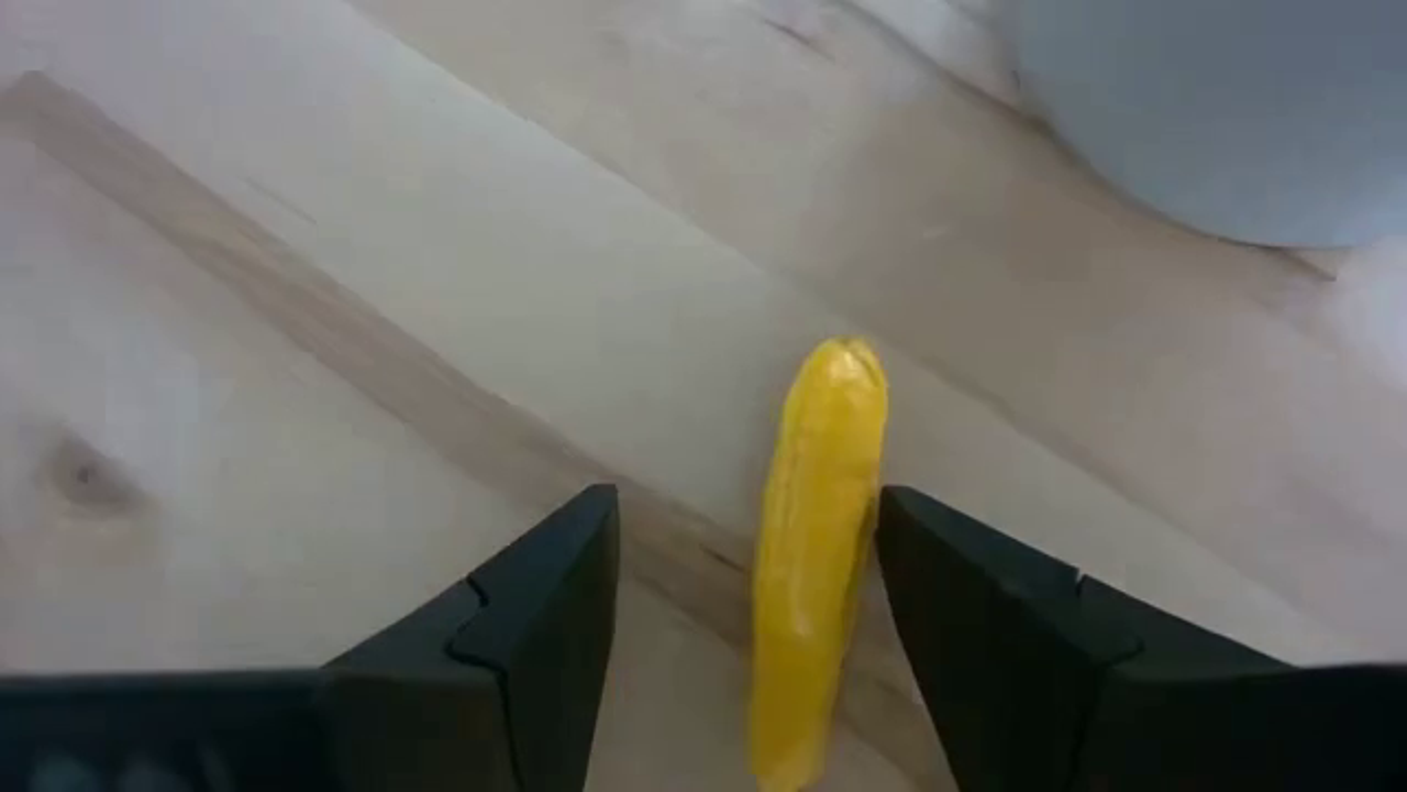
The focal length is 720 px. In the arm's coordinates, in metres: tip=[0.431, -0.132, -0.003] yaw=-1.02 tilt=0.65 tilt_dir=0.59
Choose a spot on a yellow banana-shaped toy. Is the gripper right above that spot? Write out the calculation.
Yellow banana-shaped toy: pixel (823, 482)
Where the gripper would land: (770, 513)
Error right in the image ~ 0.007 m
Error up in the image ~ 0.003 m
Image right, in the arm's axes = (cos(yaw), sin(yaw)) = (cos(-1.02), sin(-1.02)) = (0.523, -0.852)
Image up, in the arm's axes = (-sin(yaw), cos(yaw)) = (0.852, 0.523)
Move = error right * image right + error up * image up = 0.007 * (0.523, -0.852) + 0.003 * (0.852, 0.523) = (0.006, -0.004) m
New position = tip + move = (0.431, -0.132) + (0.006, -0.004) = (0.437, -0.136) m
Length of the move = sqrt(0.006**2 + (-0.004)**2) = 0.007 m
Lined up (within 0.02 m)? 0.007 < 0.02, so yes
